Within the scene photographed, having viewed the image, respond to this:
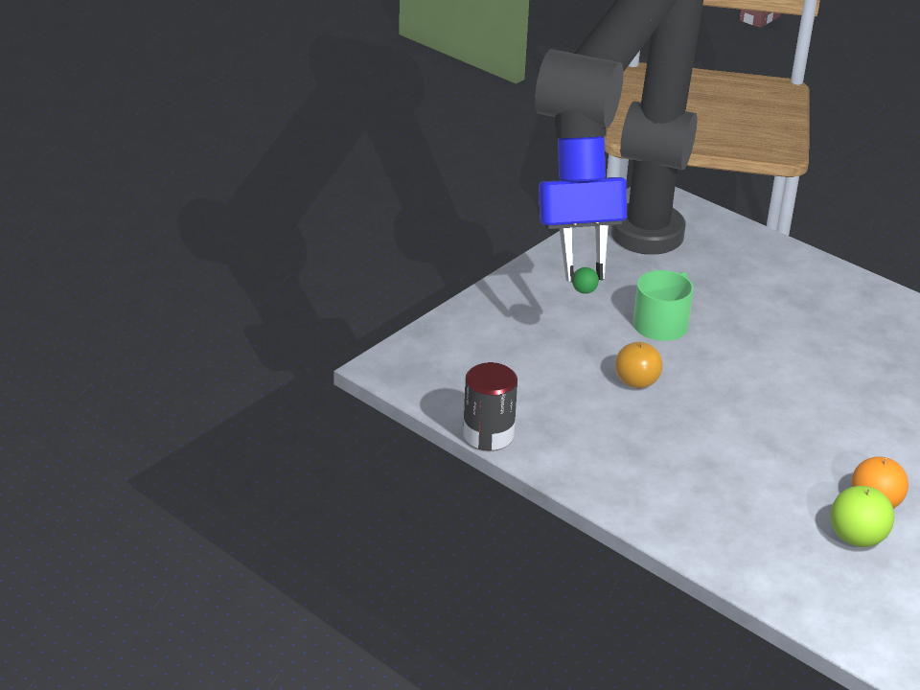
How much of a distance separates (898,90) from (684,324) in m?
2.45

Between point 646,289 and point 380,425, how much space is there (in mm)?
966

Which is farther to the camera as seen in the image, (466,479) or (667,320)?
(466,479)

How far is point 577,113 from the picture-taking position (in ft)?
7.62

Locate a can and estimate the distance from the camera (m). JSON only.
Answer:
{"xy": [490, 406], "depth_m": 2.266}

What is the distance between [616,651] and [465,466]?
56.8cm

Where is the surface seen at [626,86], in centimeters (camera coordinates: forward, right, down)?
(367.3, 37.9, -58.9)

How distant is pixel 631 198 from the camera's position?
274.6 centimetres

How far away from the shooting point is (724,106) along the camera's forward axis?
11.839 ft

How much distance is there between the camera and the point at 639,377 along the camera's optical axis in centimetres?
241.0

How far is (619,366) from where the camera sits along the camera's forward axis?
7.950 feet

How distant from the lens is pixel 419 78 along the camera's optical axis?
467.8cm

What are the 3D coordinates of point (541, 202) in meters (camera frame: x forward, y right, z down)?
(2.361, 0.120, -0.208)

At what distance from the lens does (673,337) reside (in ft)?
8.37

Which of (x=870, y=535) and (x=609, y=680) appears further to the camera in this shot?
(x=609, y=680)

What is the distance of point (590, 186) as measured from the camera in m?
2.36

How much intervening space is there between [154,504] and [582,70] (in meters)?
1.36

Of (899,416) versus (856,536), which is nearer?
(856,536)
